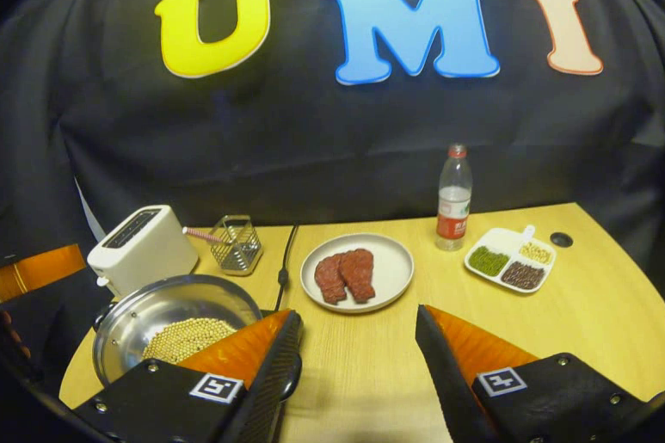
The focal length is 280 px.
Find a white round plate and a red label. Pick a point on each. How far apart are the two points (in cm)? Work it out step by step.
White round plate: at (391, 276), depth ≈ 48.2 cm
Red label: at (452, 226), depth ≈ 49.8 cm
Difference in the image plane ≈ 15.7 cm
Depth difference = 49.8 − 48.2 = 1.6 cm
Straight-line distance = √(difference in the image plane² + depth difference²) = √(15.7² + 1.6²) = 15.8 cm
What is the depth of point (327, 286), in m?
0.461
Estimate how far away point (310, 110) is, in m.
0.552
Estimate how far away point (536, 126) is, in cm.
51.1
